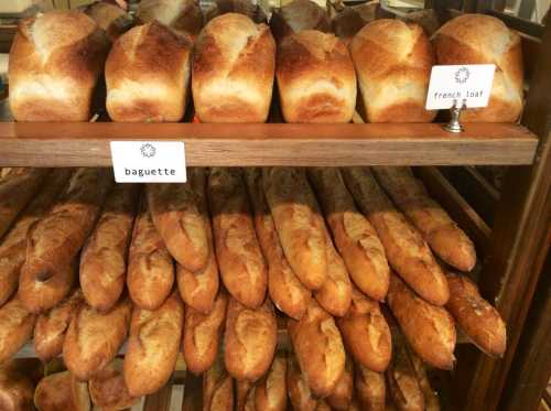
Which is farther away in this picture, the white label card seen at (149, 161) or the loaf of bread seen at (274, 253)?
The loaf of bread

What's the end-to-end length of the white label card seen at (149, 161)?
About 8.8 centimetres

